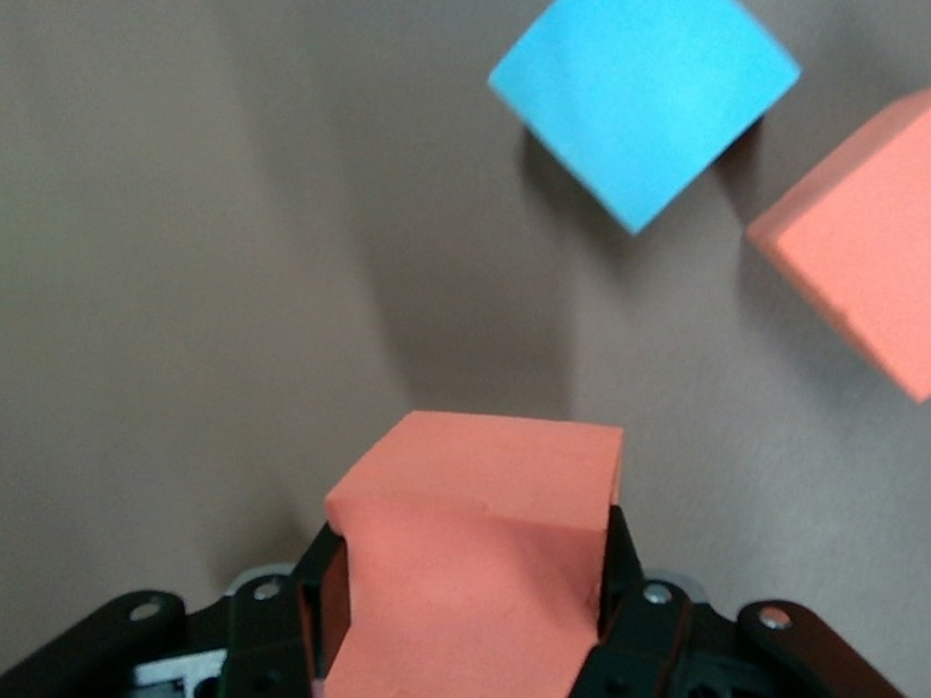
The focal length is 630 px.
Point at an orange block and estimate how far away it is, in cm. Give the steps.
Position in the image: (469, 516)
Edge pixels: (350, 555), (603, 555)
Span in the image = 603 − 350 = 253 px
Actual span ≈ 5.3 cm
Depth = focal length × actual span ÷ span in the image = 630 × 5.3 ÷ 253 = 13.2 cm
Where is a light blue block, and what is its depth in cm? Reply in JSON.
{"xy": [645, 70], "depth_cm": 16.6}
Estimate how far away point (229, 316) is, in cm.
27.4
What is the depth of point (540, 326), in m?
0.246
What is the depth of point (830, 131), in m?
0.213
